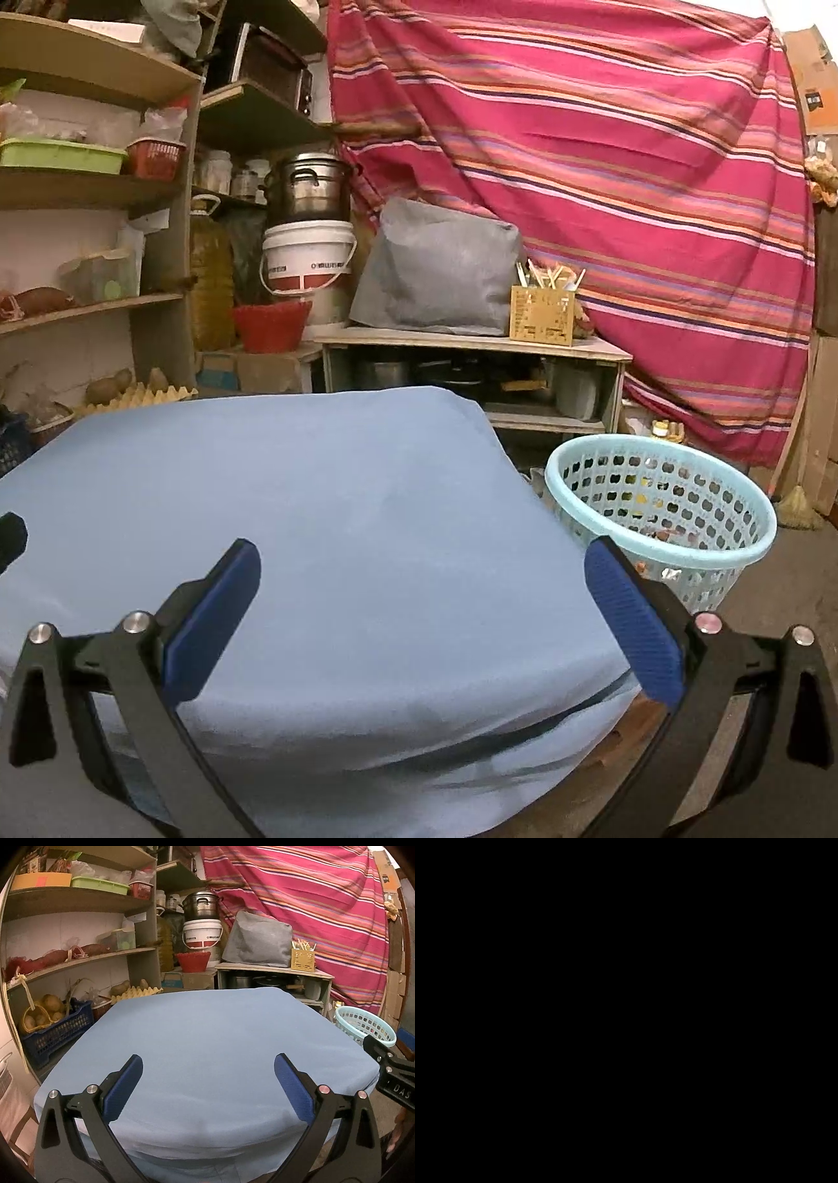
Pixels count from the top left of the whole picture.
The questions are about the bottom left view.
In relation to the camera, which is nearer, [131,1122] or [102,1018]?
[131,1122]

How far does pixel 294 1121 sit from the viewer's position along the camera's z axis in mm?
143

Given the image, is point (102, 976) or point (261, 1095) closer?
point (261, 1095)

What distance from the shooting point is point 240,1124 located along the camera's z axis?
6.09 inches

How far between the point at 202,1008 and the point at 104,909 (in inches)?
31.94

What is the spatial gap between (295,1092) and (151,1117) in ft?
0.585

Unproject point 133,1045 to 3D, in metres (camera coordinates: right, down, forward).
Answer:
(-0.163, 0.076, 0.322)

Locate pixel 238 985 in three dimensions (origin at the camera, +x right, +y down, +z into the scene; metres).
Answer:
(0.209, -0.173, 1.056)

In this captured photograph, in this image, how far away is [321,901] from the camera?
816 mm

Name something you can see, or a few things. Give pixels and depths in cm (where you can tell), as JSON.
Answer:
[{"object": "low cabinet", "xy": [272, 981], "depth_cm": 98.3}, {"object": "light blue cloth", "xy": [207, 1042], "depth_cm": 32.7}, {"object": "blue crate", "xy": [54, 1035]}]

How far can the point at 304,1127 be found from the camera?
137 mm

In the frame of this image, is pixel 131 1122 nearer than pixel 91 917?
Yes

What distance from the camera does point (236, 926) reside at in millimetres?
972

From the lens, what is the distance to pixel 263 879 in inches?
34.86

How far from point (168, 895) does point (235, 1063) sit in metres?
1.495

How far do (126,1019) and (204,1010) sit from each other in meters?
0.245

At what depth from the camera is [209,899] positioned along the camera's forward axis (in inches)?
37.36

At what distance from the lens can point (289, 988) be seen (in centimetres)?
100.3
